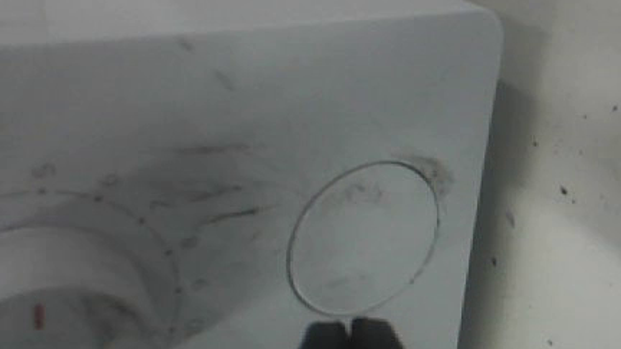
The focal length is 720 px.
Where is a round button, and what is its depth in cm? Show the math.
Pixel: (365, 233)
Edge pixels: (297, 294), (429, 184)
Size in pixels = √((429 − 297)² + (294 − 184)²) = 172 px
True size ≈ 3.5 cm
Depth = focal length × true size / size in pixels = 720 × 3.5 / 172 = 14.7 cm
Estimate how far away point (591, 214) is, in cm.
15.4
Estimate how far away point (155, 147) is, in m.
0.115
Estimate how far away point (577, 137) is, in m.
0.154
